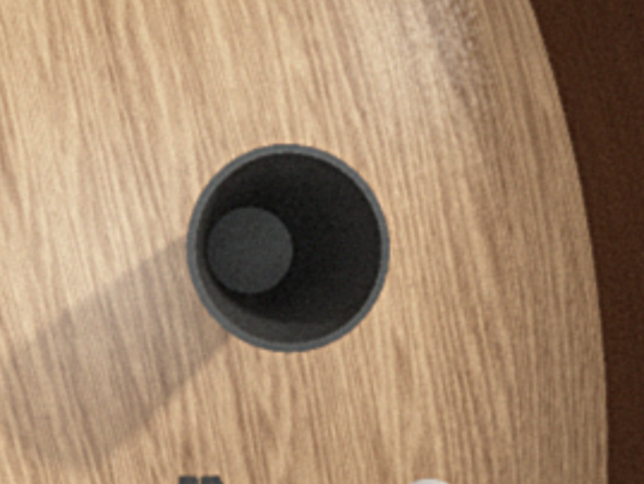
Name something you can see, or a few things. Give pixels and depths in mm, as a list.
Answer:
- cup (288, 247): 301 mm

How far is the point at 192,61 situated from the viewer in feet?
0.970

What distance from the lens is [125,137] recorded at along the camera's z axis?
0.939ft

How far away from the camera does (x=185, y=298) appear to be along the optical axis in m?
0.292

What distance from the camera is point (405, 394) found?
32.0cm

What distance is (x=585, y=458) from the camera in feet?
1.156
